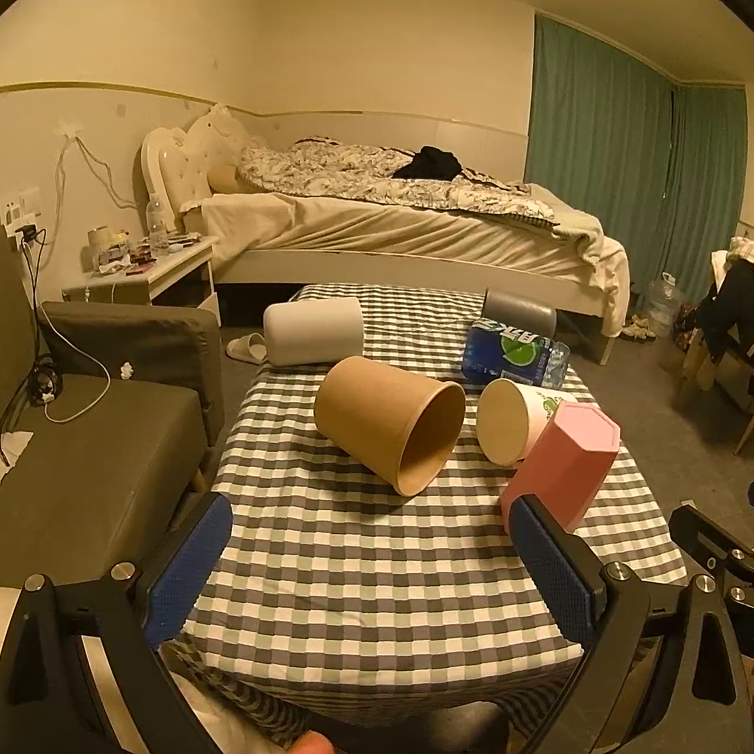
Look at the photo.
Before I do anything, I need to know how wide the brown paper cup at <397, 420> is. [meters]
Probably around 0.072 meters.
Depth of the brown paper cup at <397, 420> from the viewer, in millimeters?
The camera is 218 millimeters from the brown paper cup at <397, 420>.
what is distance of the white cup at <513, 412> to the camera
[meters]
Looks like 0.264 meters.
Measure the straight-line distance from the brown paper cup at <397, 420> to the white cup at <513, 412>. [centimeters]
10.6 centimeters or so.
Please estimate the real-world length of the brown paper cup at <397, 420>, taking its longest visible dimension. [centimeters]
It's about 11.6 centimeters long.
